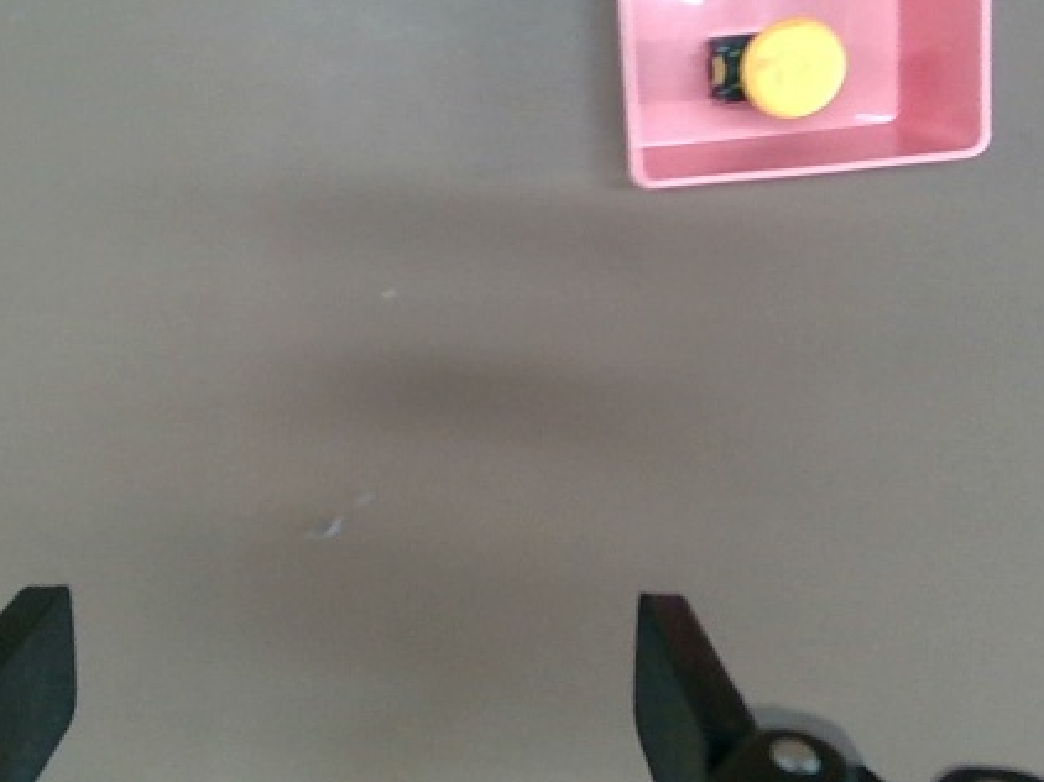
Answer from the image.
**Jaw opening for the yellow button?**
3.9 cm.

